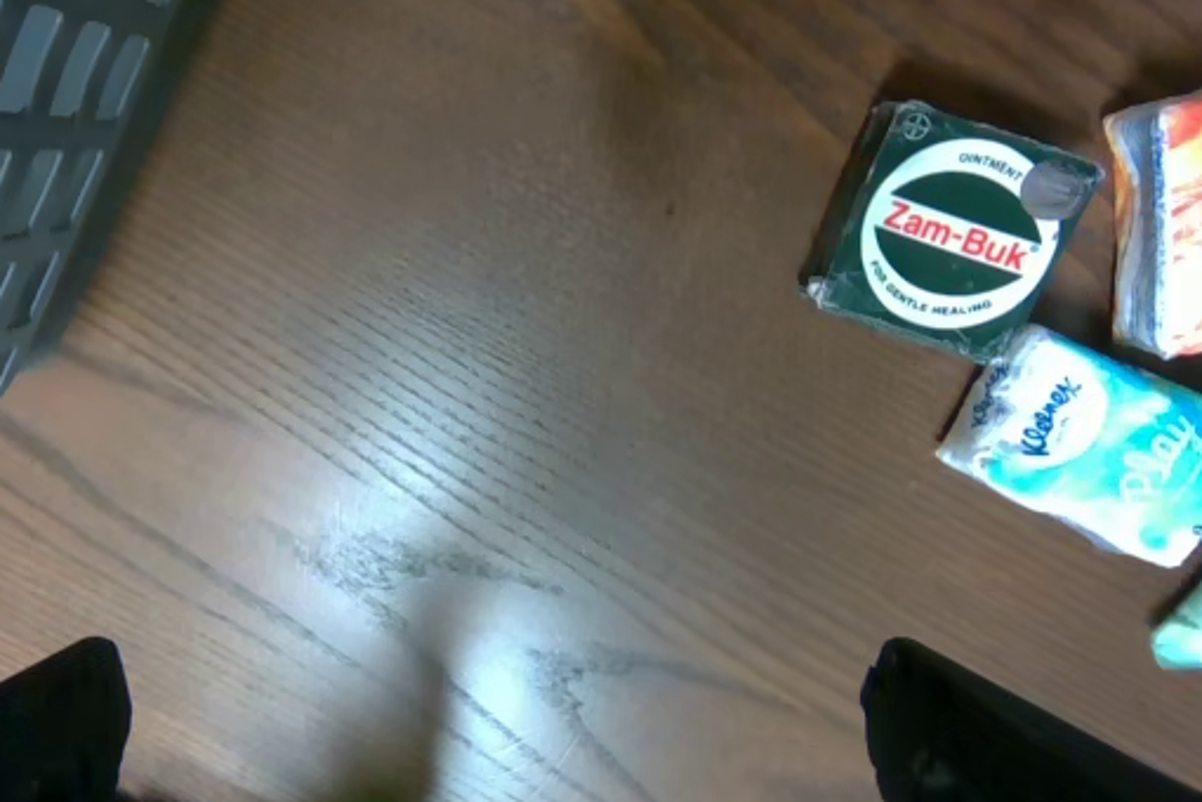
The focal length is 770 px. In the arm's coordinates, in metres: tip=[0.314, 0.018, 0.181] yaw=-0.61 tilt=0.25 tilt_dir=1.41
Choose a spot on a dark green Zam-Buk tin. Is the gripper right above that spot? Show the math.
Dark green Zam-Buk tin: pixel (962, 199)
Going straight down, the gripper lands at: (542, 385)
Gap right in the image: about 0.124 m
Gap up in the image: about 0.067 m
Image right, in the arm's axes = (cos(yaw), sin(yaw)) = (cos(-0.61), sin(-0.61)) = (0.820, -0.573)
Image up, in the arm's axes = (-sin(yaw), cos(yaw)) = (0.573, 0.820)
Move = gap right * image right + gap up * image up = 0.124 * (0.820, -0.573) + 0.067 * (0.573, 0.820) = (0.140, -0.016) m
New position = tip + move = (0.314, 0.018) + (0.140, -0.016) = (0.454, 0.002) m
Length of the move = sqrt(0.140^2 + (-0.016)^2) = 0.141 m
Lined up (within 0.02 m)? 0.141 >= 0.02, so no
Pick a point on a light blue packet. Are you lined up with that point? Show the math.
Light blue packet: pixel (1092, 439)
Going straight down, the gripper lands at: (542, 385)
Gap right in the image: about 0.171 m
Gap up in the image: about -0.004 m
Image right, in the arm's axes = (cos(yaw), sin(yaw)) = (cos(-0.61), sin(-0.61)) = (0.820, -0.573)
Image up, in the arm's axes = (-sin(yaw), cos(yaw)) = (0.573, 0.820)
Move = gap right * image right + gap up * image up = 0.171 * (0.820, -0.573) + (-0.004) * (0.573, 0.820) = (0.138, -0.101) m
New position = tip + move = (0.314, 0.018) + (0.138, -0.101) = (0.452, -0.083) m
Length of the move = sqrt(0.138^2 + (-0.101)^2) = 0.171 m
Lined up (within 0.02 m)? 0.171 >= 0.02, so no
